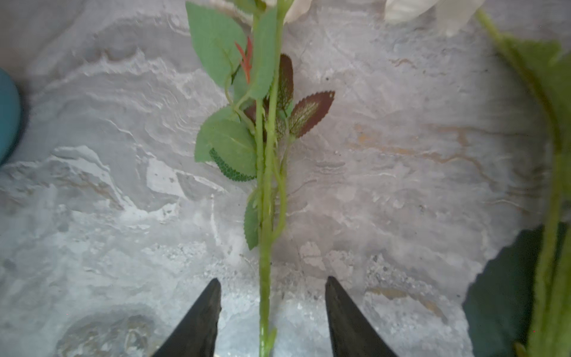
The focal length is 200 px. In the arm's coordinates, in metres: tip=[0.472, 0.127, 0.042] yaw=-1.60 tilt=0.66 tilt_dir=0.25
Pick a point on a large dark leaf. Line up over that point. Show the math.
Large dark leaf: at (500, 294)
Going straight down, the gripper lands at: (277, 273)
Gap right in the image ≈ 0.110 m
Gap up in the image ≈ -0.005 m
Image right, in the arm's axes = (cos(yaw), sin(yaw)) = (cos(-1.60), sin(-1.60)) = (-0.029, -1.000)
Image up, in the arm's axes = (-sin(yaw), cos(yaw)) = (1.000, -0.029)
Move = gap right × image right + gap up × image up = 0.110 × (-0.029, -1.000) + (-0.005) × (1.000, -0.029) = (-0.008, -0.110) m
Goal = tip + move = (0.472, 0.127) + (-0.008, -0.110) = (0.464, 0.017) m
Length of the move = √((-0.008)² + (-0.110)²) = 0.110 m
Already lined up (within 0.02 m)? 0.110 ≥ 0.02, so no
